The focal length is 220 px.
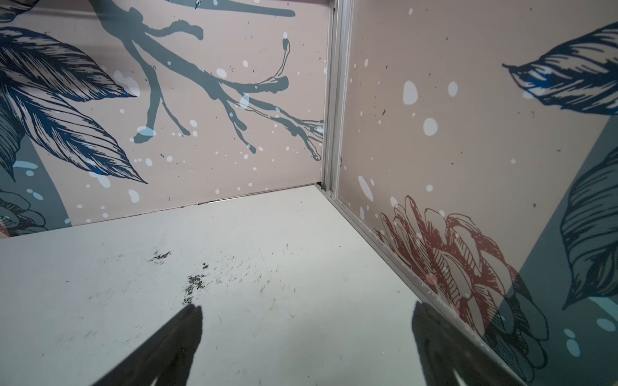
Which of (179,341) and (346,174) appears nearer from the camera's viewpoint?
(179,341)

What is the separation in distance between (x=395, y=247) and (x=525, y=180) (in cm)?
23.9

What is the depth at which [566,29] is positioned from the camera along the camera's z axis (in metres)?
0.178

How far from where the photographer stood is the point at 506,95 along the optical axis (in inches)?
8.70

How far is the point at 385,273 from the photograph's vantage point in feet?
1.082

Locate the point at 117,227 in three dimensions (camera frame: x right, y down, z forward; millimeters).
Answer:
(-358, 66, 406)

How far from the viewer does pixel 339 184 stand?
591 millimetres

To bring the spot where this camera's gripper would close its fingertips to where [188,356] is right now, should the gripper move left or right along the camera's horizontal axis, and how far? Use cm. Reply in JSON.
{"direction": "left", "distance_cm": 4.6}

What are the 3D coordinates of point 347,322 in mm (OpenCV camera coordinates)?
(48, 152, 265)

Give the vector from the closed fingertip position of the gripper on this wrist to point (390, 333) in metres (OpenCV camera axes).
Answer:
(0.099, 0.108, 0.161)

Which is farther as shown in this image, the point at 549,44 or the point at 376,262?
the point at 376,262

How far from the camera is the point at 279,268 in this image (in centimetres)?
33.4

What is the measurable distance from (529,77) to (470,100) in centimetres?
5.3

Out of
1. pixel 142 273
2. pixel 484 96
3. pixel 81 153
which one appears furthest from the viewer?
pixel 81 153

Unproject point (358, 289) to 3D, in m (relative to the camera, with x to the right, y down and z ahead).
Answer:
(0.070, 0.132, 0.305)

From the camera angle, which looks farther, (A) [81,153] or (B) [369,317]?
(A) [81,153]

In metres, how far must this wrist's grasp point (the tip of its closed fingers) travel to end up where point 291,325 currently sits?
0.194

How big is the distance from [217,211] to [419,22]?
1.510 ft

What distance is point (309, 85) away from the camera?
509 millimetres

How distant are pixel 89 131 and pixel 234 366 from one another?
1.506 ft

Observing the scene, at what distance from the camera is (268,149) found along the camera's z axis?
21.10 inches

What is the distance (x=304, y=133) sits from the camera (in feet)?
1.810

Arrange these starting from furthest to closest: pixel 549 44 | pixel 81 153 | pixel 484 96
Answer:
pixel 81 153
pixel 484 96
pixel 549 44

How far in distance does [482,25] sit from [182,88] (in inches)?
18.75

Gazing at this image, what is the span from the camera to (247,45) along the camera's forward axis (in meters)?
0.436

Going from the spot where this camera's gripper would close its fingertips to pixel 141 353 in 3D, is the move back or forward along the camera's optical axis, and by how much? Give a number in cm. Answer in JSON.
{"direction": "back", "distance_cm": 2.9}

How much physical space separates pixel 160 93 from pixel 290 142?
280 millimetres
